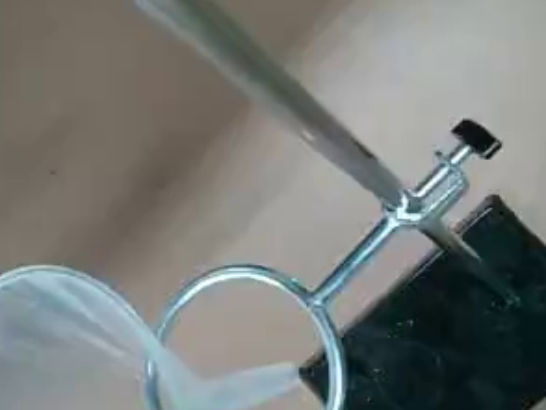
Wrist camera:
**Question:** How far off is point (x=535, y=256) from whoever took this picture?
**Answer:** 53.1 cm

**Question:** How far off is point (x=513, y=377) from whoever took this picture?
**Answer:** 51.7 cm

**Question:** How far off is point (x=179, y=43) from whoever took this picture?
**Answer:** 71.7 cm

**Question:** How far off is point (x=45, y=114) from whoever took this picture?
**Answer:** 76.8 cm

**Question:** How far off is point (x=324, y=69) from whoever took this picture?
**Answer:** 64.6 cm

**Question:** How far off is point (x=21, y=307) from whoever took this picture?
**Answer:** 20.1 cm

